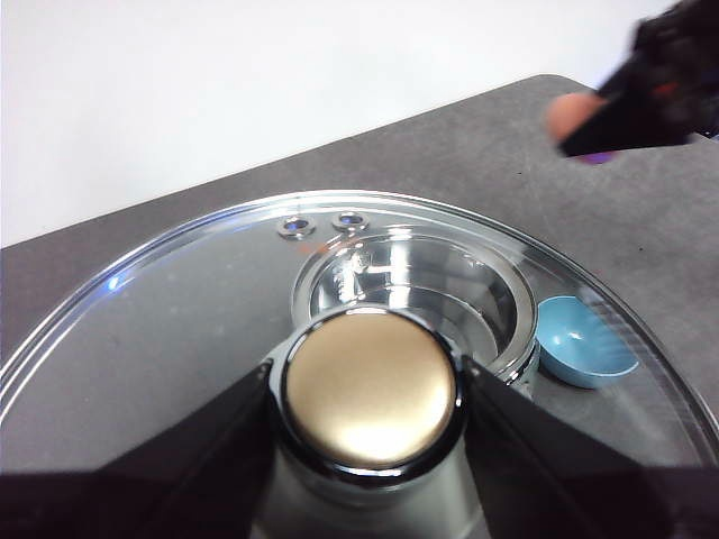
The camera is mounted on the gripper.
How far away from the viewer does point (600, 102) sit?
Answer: 34.1 cm
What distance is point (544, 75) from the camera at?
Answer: 117.7 cm
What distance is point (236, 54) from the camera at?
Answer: 79.7 cm
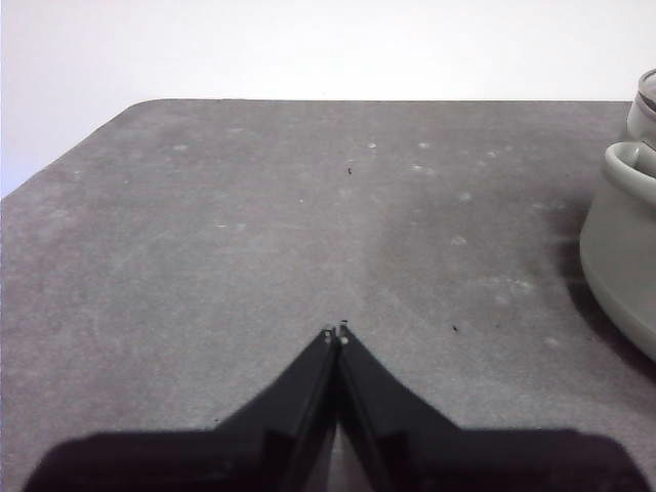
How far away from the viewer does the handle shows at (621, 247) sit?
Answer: 25.3 cm
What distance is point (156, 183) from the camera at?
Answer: 49.4 cm
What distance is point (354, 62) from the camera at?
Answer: 72.7 cm
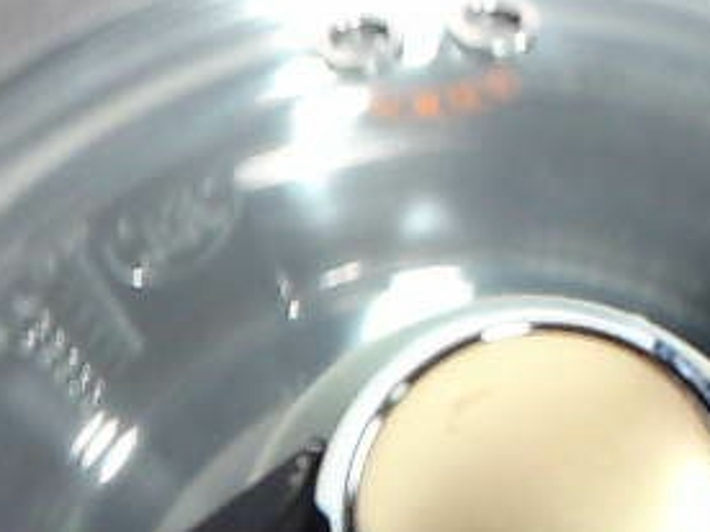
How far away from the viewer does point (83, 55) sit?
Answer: 21.0 cm
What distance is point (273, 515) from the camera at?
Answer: 9.9 cm
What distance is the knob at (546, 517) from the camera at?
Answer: 10.0 cm
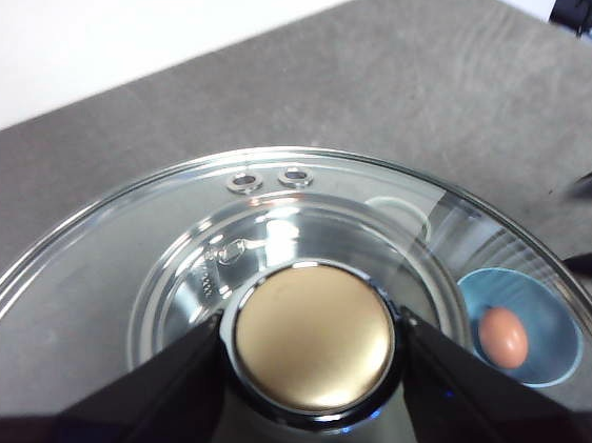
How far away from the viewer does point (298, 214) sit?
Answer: 19.9 cm
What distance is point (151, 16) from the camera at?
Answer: 69.9 cm
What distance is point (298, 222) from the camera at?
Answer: 19.9 cm
